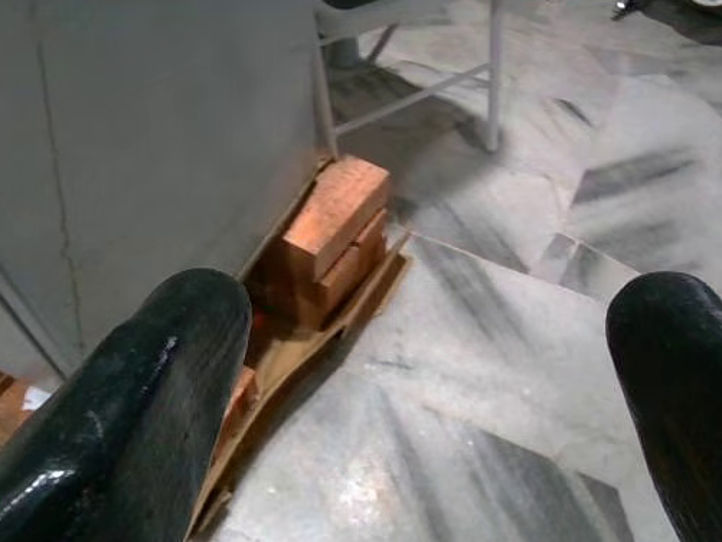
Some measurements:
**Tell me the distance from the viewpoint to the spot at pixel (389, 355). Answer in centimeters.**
~90.6 centimeters

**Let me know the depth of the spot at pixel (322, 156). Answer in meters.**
~0.901 meters

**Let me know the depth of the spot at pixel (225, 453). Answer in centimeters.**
~74.3 centimeters

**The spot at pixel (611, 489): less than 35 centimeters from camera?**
no

